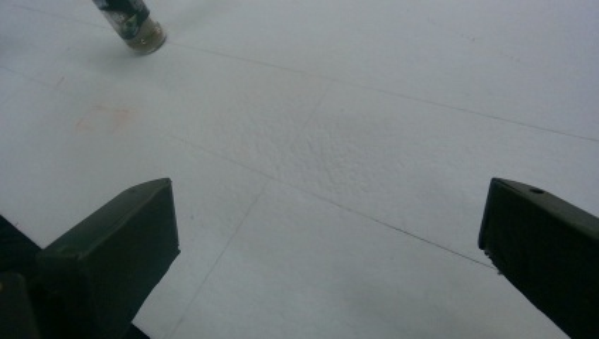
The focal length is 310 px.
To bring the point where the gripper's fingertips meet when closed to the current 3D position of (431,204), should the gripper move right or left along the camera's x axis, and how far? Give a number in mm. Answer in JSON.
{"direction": "right", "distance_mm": 65}

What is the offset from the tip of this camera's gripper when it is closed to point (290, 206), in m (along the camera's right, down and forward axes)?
(-0.014, 0.014, 0.074)

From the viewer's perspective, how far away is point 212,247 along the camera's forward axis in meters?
0.182

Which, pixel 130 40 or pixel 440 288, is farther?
pixel 130 40

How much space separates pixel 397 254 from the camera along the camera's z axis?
160 millimetres

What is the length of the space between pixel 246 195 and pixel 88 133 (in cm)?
16.3

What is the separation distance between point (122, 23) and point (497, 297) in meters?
0.347

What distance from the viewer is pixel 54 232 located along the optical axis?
210 mm

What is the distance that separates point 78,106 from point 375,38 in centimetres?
26.9

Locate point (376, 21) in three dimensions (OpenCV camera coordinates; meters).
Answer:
(0.067, -0.127, 0.260)

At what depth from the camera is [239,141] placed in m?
0.220

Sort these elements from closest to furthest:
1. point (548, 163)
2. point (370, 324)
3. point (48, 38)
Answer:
point (370, 324), point (548, 163), point (48, 38)

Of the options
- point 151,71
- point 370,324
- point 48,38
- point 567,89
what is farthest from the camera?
point 48,38

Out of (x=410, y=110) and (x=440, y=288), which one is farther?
(x=410, y=110)

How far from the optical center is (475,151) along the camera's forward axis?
182 millimetres

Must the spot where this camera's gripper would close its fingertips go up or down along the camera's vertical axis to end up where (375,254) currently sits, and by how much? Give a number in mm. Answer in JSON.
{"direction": "down", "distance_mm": 37}

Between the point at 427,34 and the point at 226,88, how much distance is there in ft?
0.544

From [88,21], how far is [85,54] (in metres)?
0.066

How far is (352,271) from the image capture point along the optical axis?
0.525ft

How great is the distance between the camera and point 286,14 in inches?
11.39

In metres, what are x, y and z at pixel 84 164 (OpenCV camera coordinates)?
(-0.168, -0.005, 0.239)

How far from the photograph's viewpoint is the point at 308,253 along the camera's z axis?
16.9 centimetres

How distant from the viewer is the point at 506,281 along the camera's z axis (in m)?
0.144

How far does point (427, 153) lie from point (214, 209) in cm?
13.8

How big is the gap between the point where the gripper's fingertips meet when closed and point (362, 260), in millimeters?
68

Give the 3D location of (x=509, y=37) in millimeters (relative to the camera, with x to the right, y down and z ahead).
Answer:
(155, -98, 223)

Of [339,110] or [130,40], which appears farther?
[130,40]
